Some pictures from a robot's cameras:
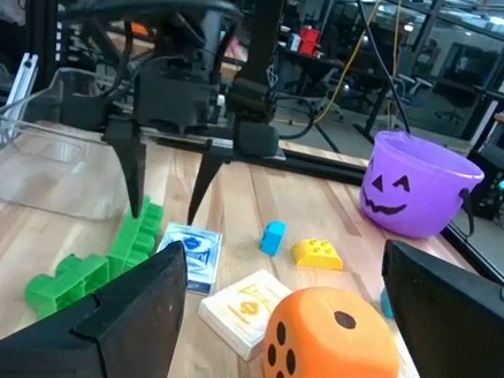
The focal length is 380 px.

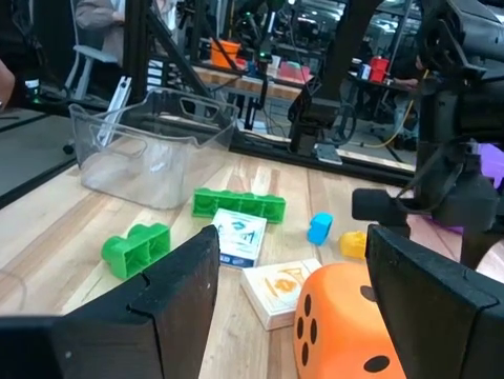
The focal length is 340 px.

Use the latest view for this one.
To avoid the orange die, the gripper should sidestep left.
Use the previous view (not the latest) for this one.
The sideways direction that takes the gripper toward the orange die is right.
